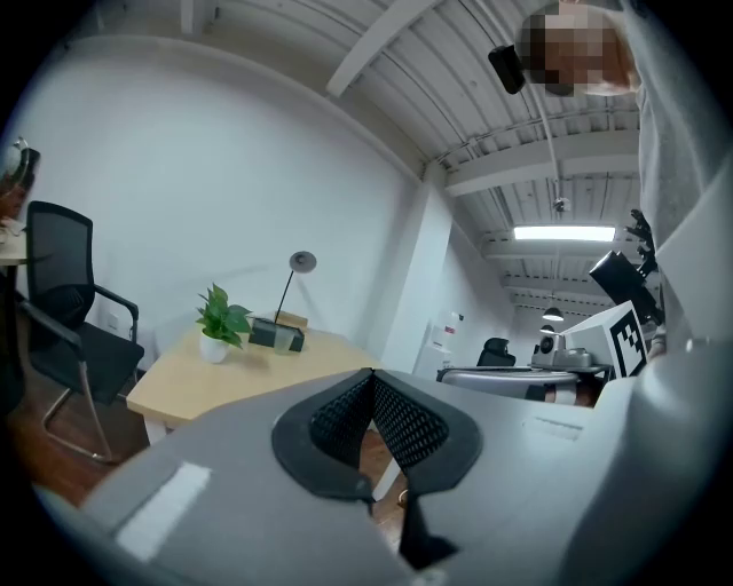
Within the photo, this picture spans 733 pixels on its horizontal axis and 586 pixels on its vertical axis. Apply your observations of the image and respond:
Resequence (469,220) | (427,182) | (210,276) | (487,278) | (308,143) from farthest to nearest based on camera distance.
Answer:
(487,278)
(469,220)
(427,182)
(308,143)
(210,276)

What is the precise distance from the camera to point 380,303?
1.68 meters

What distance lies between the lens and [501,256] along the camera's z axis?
9.220 ft

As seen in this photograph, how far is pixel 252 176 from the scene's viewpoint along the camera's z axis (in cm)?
92.8

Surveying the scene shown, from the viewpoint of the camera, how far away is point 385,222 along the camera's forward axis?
5.331 feet

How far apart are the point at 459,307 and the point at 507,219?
5.316 ft

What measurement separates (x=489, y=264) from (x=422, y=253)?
265.1 cm

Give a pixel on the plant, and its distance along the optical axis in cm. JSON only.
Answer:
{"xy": [221, 321], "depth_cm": 38.3}

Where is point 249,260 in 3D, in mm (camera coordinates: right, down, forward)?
(-803, -200, 1009)

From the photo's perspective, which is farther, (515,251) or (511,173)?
(515,251)

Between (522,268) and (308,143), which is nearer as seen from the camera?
(308,143)

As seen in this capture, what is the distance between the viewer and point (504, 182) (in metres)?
1.30

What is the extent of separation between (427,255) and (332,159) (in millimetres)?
1255

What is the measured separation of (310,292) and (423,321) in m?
1.13

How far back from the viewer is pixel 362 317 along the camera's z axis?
1578 millimetres

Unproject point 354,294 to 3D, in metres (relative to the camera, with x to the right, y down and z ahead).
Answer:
(-0.131, 0.040, 1.507)

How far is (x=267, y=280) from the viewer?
3.583 feet

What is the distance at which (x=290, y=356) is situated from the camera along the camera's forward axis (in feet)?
2.18
